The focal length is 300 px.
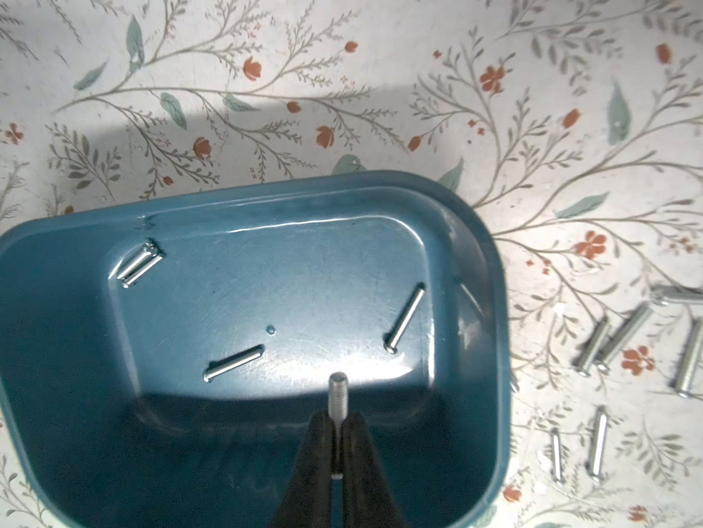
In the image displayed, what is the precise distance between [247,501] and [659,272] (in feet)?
0.914

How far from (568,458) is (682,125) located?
0.655 feet

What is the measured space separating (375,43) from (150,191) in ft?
0.547

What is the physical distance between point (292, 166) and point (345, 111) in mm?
44

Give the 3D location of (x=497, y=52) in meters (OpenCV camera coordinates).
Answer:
(0.081, -0.110, 0.166)

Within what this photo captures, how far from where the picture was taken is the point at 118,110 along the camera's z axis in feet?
0.598

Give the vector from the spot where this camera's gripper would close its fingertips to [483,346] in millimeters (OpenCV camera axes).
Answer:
(64, -13, 45)

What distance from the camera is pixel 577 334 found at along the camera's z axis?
0.628 ft

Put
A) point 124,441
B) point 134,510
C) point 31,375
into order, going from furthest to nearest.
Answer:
point 124,441 > point 134,510 > point 31,375

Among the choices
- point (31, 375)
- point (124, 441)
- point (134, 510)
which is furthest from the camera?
point (124, 441)

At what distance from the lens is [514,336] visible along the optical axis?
0.194 meters

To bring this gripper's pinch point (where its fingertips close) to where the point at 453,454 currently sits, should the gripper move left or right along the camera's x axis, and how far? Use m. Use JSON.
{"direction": "right", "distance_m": 0.060}

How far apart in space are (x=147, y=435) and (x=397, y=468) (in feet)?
0.585

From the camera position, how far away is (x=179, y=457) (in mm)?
206

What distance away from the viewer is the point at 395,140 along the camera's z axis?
0.177m

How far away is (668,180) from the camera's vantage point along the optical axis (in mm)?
172

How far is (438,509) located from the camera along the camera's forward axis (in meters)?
0.152

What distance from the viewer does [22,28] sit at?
176mm

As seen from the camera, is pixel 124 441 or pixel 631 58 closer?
pixel 631 58

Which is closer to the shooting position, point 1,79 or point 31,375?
point 31,375

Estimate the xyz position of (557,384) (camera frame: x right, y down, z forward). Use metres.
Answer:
(0.133, 0.072, 0.198)

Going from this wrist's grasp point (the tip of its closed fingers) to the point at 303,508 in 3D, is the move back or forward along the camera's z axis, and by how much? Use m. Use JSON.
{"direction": "back", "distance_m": 0.035}

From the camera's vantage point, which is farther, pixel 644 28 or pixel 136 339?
pixel 136 339

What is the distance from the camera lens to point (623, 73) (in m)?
0.164

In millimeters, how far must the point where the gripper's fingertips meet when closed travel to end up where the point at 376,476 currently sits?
28

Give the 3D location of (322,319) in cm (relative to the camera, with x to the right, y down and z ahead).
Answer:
(-2.0, 3.5, 20.0)

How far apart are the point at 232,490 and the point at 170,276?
0.134 meters
